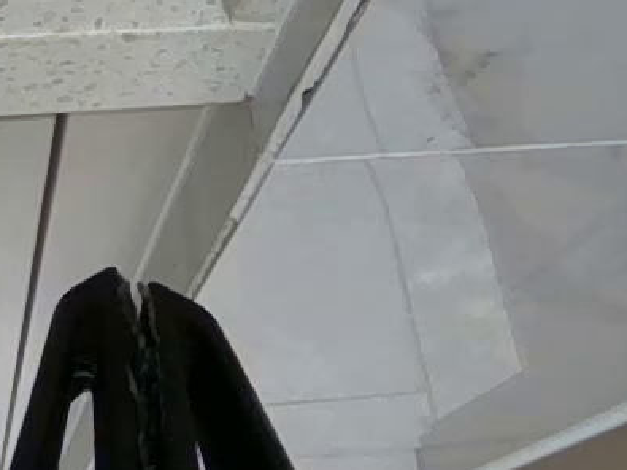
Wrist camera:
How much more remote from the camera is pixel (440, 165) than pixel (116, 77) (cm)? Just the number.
8.3
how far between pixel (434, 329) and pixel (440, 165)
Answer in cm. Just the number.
21.0
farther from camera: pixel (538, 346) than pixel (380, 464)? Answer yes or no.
No
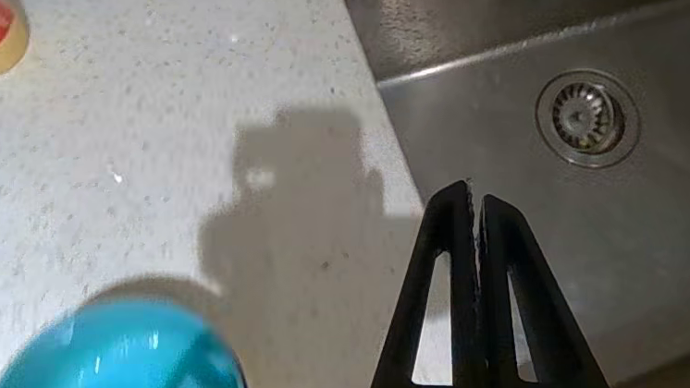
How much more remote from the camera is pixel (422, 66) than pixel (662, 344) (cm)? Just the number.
8.6
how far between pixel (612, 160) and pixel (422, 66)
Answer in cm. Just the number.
23.4
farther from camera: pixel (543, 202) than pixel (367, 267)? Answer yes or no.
Yes
